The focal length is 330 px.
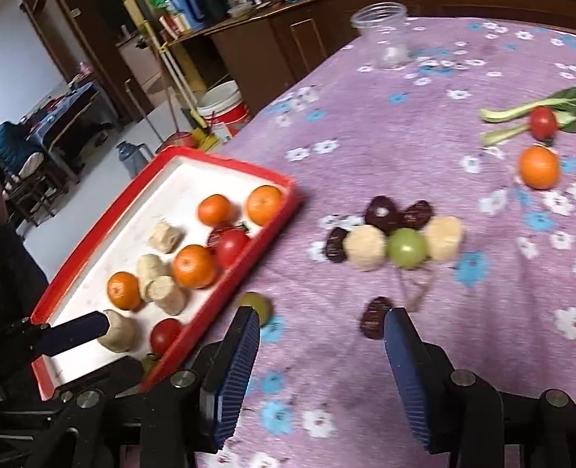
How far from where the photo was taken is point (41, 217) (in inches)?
116.34

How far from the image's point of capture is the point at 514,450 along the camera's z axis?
0.389ft

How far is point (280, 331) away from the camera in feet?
0.748

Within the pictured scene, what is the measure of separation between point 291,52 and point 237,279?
1.381 m

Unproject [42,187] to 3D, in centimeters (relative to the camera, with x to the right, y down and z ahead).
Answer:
(-279.3, -50.4, 299.1)

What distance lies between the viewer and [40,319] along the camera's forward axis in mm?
302

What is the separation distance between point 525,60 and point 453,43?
127 mm

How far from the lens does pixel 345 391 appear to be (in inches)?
7.17

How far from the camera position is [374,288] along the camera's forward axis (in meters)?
0.220

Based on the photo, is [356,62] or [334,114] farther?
[356,62]

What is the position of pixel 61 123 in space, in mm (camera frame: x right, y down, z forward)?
(-2377, -1121, 2741)

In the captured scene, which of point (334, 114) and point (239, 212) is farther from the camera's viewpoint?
point (334, 114)

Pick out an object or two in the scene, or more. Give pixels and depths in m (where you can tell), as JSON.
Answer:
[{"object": "loose green fruit", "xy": [260, 305]}, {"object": "red-rimmed white tray", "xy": [249, 257], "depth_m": 0.260}, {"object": "dark date", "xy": [373, 317], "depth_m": 0.193}, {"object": "red tomato", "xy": [544, 121], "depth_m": 0.221}]

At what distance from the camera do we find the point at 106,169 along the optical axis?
112.15 inches

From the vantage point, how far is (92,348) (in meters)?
0.275

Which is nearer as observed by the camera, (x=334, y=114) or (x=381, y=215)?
(x=381, y=215)

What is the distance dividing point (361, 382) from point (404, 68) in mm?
407

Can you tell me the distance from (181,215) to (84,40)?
360.2 centimetres
